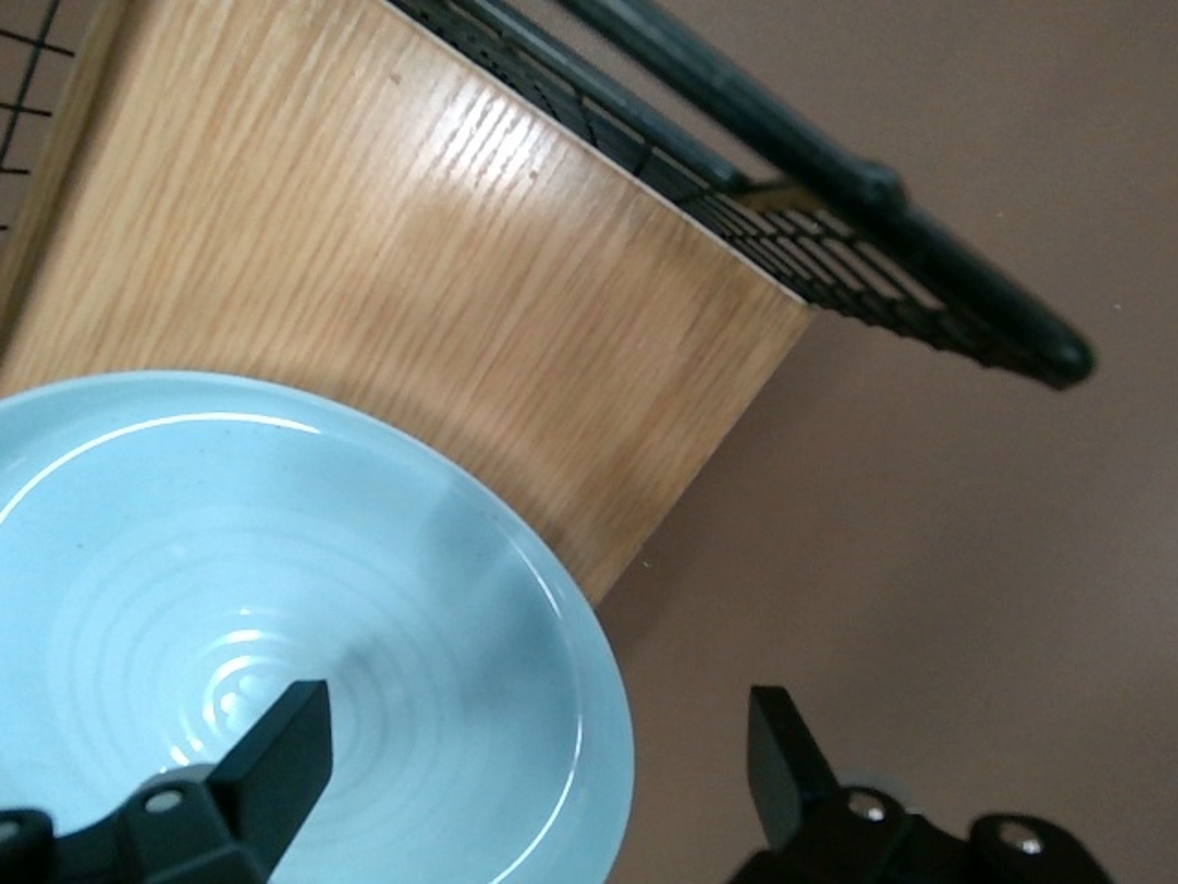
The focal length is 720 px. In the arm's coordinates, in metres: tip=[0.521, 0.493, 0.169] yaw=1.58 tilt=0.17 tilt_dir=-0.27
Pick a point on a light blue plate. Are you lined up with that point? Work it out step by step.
Light blue plate: at (218, 538)
Going straight down, the gripper lands at: (549, 687)
Gap right in the picture: about -0.076 m
Gap up in the picture: about 0.038 m
Picture right, in the arm's axes = (cos(yaw), sin(yaw)) = (cos(1.58), sin(1.58)) = (-0.009, 1.000)
Picture up, in the arm's axes = (-sin(yaw), cos(yaw)) = (-1.000, -0.009)
Move = gap right * picture right + gap up * picture up = -0.076 * (-0.009, 1.000) + 0.038 * (-1.000, -0.009) = (-0.037, -0.076) m
Goal = tip + move = (0.521, 0.493) + (-0.037, -0.076) = (0.484, 0.417) m
Length of the move = sqrt((-0.037)^2 + (-0.076)^2) = 0.085 m
Lined up (within 0.02 m)? 0.085 >= 0.02, so no
